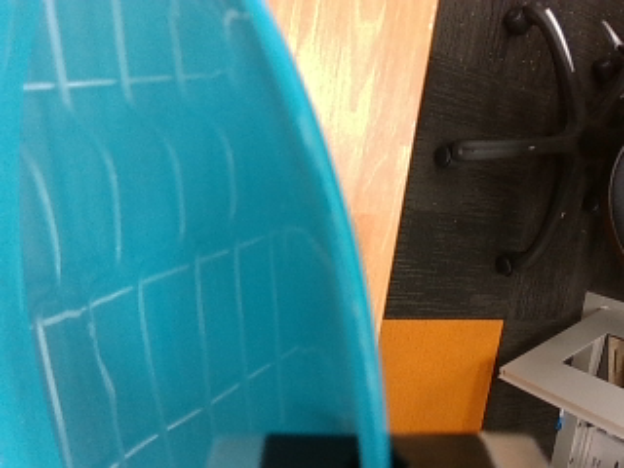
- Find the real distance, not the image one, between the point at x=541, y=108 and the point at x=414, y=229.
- Around 46.9 centimeters.
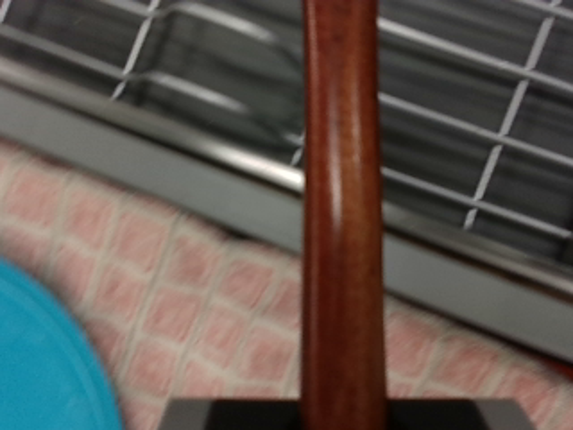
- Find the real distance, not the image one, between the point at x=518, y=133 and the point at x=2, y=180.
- Around 22.1 centimeters.
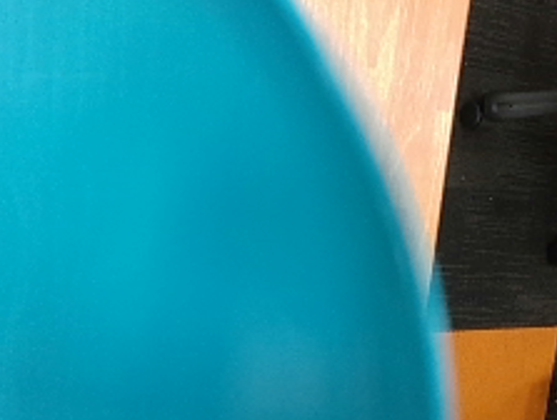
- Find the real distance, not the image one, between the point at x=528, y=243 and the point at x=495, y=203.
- Around 12.3 centimeters.
